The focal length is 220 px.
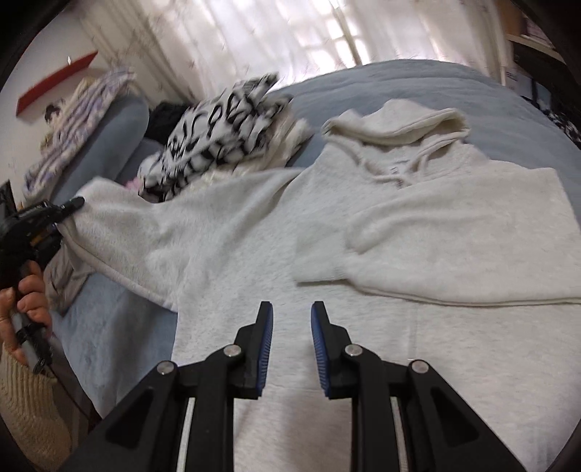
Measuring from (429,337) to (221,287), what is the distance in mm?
246

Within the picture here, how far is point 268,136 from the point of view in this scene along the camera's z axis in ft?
1.101

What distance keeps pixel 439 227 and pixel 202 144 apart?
0.349 metres

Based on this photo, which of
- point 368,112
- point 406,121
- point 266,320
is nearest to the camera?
point 266,320

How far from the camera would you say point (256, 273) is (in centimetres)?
27.6

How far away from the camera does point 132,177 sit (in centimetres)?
70.3

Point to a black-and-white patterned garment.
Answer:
[217, 123]

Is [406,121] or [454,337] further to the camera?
[406,121]

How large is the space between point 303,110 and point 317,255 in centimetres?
54.0

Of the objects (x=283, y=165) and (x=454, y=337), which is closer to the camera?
(x=454, y=337)

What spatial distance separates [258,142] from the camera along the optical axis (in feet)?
1.040

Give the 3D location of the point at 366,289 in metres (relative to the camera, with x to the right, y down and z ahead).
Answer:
(0.074, 0.038, 0.207)

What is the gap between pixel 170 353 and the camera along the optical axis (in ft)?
0.835

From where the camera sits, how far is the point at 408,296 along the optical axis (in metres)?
0.186

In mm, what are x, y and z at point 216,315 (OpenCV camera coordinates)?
(-92, 79, 256)

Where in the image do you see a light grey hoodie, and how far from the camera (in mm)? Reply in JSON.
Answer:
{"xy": [275, 247], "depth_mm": 293}

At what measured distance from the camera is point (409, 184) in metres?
0.262

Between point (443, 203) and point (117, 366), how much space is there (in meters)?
0.567

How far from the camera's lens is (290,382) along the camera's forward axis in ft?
0.588
